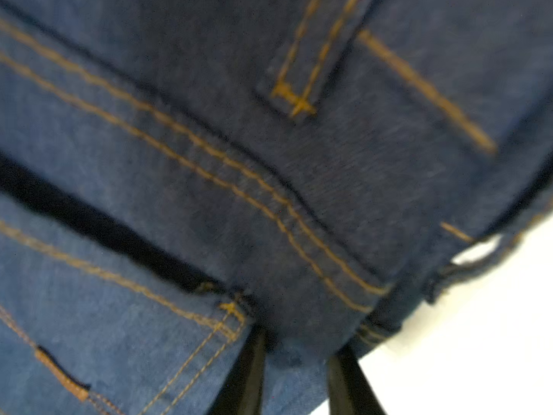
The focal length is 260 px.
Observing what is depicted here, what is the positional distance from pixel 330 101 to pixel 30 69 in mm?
77

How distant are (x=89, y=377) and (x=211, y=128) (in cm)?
12.3

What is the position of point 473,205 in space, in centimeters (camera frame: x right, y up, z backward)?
(5.0, 0.1, -6.2)

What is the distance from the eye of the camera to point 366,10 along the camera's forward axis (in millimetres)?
49

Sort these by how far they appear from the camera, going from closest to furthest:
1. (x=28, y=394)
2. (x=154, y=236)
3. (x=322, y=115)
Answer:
(x=322, y=115), (x=154, y=236), (x=28, y=394)

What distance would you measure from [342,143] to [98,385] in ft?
0.468

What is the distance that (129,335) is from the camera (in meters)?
0.107

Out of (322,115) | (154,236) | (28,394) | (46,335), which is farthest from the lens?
(28,394)

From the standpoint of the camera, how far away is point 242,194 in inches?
2.96

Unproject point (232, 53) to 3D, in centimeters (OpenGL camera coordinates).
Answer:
(-1.0, 3.4, -6.0)

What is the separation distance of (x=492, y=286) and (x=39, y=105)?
0.439 ft

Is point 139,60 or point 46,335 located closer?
point 139,60

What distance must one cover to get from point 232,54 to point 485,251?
8.2 centimetres

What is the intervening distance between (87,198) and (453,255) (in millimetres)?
108

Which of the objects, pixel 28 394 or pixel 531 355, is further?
pixel 28 394

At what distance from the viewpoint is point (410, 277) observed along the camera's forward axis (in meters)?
0.074

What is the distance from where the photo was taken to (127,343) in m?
0.109

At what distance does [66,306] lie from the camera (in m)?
0.107

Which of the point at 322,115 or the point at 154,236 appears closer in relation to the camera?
the point at 322,115

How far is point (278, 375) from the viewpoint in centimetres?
9.3

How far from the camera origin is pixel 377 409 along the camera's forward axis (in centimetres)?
6.1

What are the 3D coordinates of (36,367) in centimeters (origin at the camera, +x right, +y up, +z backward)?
(-11.1, -6.9, -13.2)

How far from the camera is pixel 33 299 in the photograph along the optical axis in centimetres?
10.9
